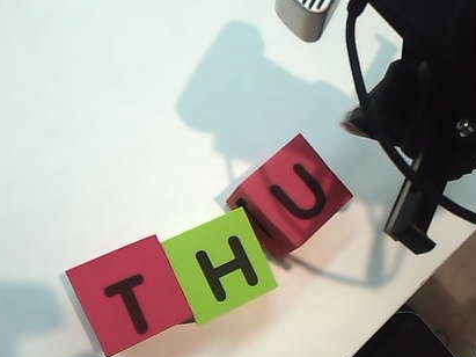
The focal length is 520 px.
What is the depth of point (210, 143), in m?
0.356
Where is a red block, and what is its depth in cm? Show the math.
Position in the image: (293, 192)
Edges: (262, 166), (317, 230)
Size in pixels = √((317 − 262)² + (230 − 166)²) = 84 px
Real size ≈ 5.0 cm
Depth = focal length × real size ÷ size in pixels = 520 × 5.0 ÷ 84 = 31.0 cm
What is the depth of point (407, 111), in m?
0.238
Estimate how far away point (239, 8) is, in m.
0.373
